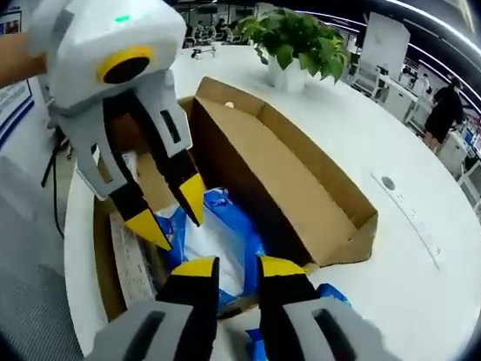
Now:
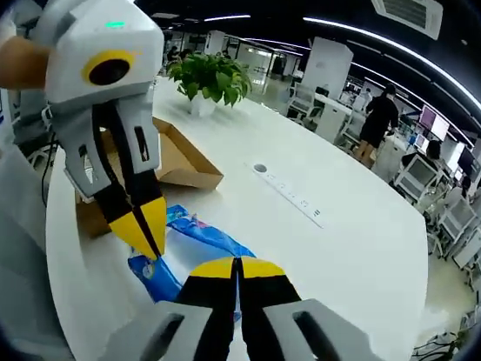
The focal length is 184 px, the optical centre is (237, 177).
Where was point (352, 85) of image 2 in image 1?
[408, 67]
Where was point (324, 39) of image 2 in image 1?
[380, 15]
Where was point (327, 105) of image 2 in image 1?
[392, 88]
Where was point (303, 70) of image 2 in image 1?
[360, 46]
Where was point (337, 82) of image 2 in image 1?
[396, 62]
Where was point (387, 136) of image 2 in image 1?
[450, 132]
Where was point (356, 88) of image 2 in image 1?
[412, 70]
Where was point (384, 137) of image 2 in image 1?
[448, 133]
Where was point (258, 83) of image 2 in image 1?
hidden
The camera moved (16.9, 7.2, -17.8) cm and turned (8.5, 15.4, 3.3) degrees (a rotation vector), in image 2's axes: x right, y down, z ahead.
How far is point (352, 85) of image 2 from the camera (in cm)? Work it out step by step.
Same point in image 1: (408, 67)
Lens distortion: too large to triangulate
Depth ~ 455.5 cm
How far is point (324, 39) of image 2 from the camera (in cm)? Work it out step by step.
Same point in image 1: (380, 15)
Lens distortion: too large to triangulate
Depth ~ 391.8 cm
